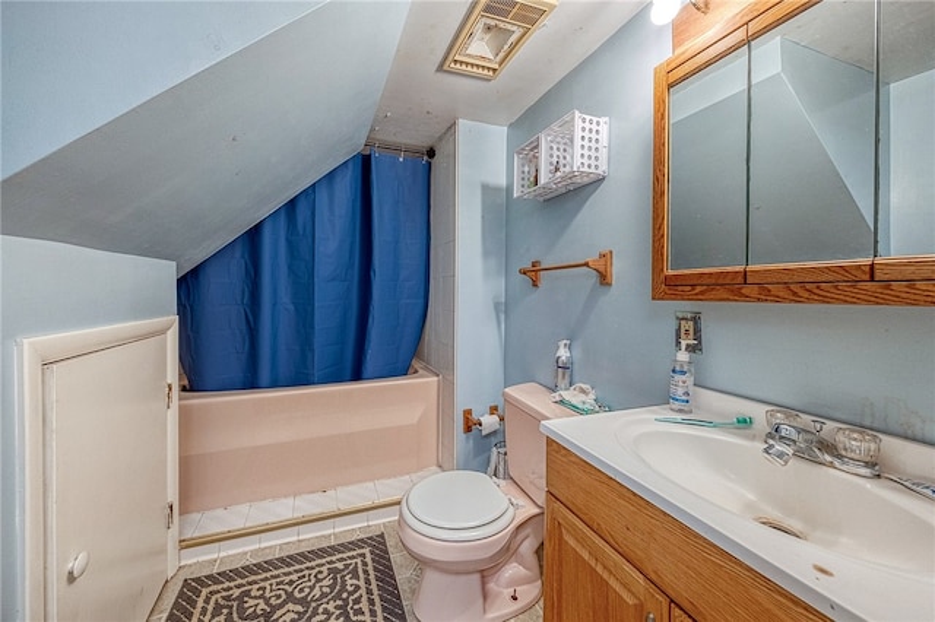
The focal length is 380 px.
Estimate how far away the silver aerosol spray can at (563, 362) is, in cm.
147.2
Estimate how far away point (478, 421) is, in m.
1.955
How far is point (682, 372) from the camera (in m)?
0.979
